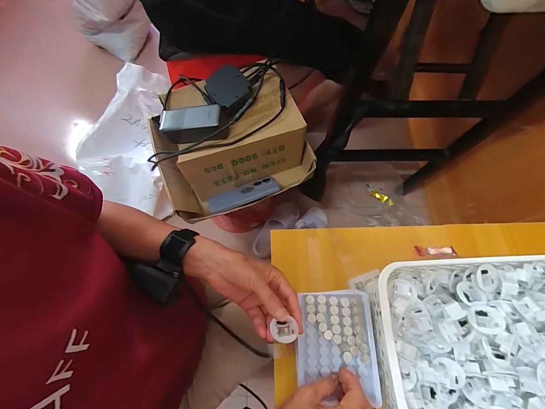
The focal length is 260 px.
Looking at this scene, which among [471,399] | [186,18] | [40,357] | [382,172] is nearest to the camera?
[40,357]

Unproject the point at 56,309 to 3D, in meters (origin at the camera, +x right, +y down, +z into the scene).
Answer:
(-0.165, 0.080, 0.195)

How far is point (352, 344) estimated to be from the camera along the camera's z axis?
1.070 feet

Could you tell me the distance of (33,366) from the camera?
0.585 feet

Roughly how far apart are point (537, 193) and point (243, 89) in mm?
702

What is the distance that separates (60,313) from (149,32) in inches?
52.71

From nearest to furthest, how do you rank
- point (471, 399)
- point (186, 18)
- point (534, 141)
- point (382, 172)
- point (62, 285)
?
point (62, 285) → point (471, 399) → point (186, 18) → point (534, 141) → point (382, 172)

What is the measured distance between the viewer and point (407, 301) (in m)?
0.295

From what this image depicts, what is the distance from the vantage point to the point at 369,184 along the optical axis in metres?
1.003

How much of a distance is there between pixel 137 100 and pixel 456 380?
1.144m

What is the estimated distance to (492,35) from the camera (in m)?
0.431

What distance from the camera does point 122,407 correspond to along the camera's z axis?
240 millimetres

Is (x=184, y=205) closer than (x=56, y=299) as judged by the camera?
No

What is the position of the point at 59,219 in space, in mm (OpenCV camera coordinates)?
(-188, 14, 226)

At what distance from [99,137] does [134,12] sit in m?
0.570

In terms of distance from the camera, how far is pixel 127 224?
1.095ft

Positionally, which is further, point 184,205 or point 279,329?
point 184,205

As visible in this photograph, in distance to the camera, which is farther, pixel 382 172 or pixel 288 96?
pixel 382 172

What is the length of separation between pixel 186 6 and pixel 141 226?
42.3 cm

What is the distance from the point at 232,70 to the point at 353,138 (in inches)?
30.78

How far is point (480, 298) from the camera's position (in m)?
0.315

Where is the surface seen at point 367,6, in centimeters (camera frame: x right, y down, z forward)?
(12.2, -25.6, 33.0)

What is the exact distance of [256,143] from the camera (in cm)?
50.3
